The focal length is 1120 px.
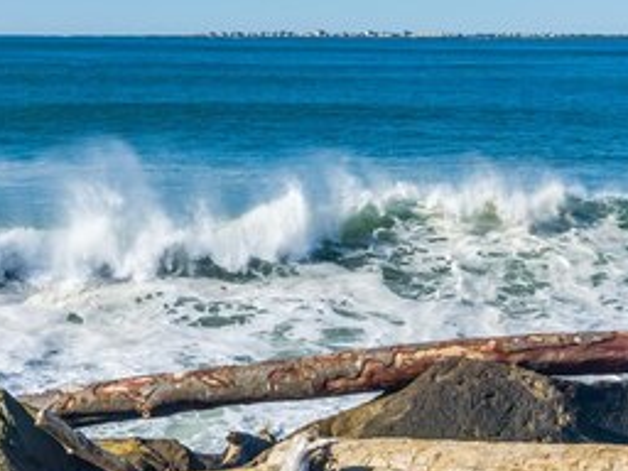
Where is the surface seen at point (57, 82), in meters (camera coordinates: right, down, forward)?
(-14.64, -8.75, 64.12)

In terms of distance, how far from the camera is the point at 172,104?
4774 cm

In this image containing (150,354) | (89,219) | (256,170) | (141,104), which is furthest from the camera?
(141,104)

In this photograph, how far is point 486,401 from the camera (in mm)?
5828

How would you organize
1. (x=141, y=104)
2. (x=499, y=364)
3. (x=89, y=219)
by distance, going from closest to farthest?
(x=499, y=364)
(x=89, y=219)
(x=141, y=104)

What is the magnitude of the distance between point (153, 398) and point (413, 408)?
1921 mm

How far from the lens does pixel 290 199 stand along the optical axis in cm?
1758

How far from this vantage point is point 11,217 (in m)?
18.6

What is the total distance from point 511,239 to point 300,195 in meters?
3.67

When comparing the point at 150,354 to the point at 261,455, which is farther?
the point at 150,354

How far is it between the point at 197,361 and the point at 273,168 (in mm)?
17277

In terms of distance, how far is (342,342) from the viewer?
11149 mm

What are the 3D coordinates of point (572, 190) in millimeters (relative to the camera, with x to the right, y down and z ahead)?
(5278, -922, 22773)

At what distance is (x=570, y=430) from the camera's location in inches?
224

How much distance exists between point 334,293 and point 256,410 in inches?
199

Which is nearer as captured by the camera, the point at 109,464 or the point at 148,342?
the point at 109,464

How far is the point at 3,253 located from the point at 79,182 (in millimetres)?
8058

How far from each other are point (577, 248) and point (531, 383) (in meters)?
10.9

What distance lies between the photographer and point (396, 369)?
6.94 m

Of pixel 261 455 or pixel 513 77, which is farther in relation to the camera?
pixel 513 77

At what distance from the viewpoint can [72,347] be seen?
1091 centimetres

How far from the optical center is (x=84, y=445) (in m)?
5.71

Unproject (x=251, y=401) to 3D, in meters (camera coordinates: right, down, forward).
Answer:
(-0.41, 1.08, 7.24)
